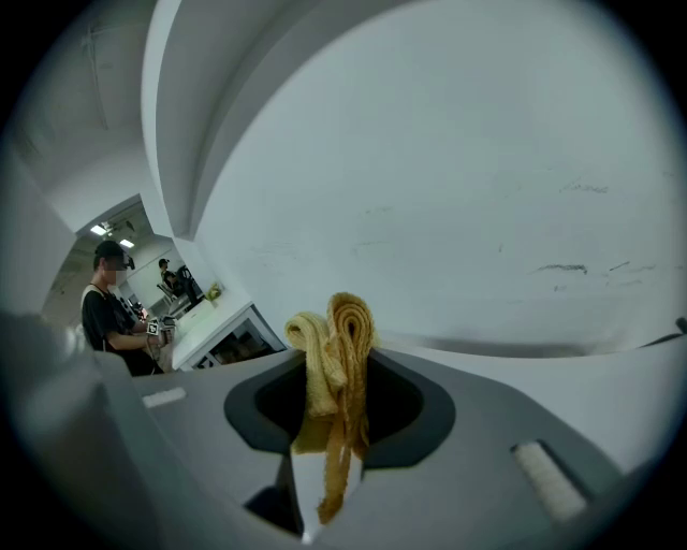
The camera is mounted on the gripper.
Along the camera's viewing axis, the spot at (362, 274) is 297 millimetres out.
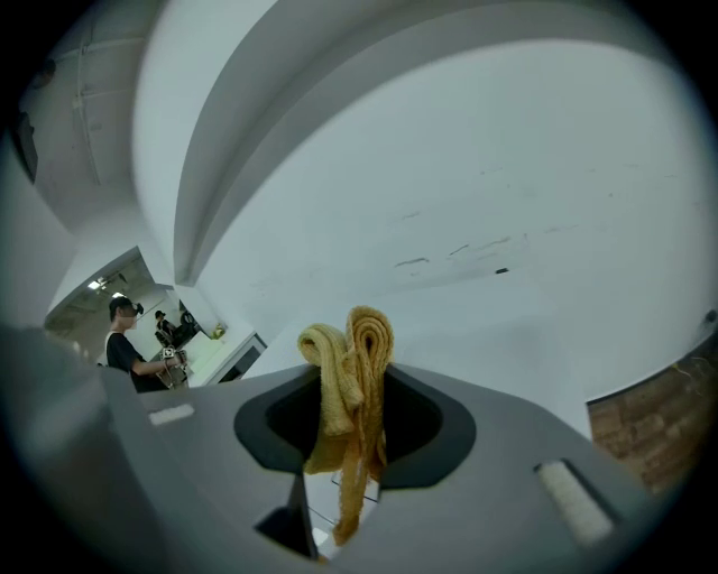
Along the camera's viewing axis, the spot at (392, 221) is 336 millimetres out.
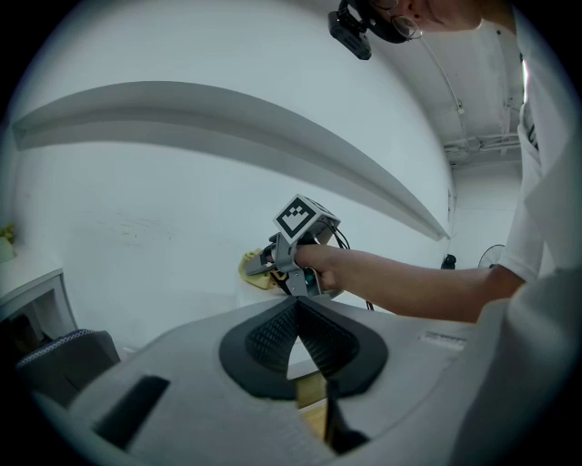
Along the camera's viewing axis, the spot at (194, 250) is 421 millimetres out.
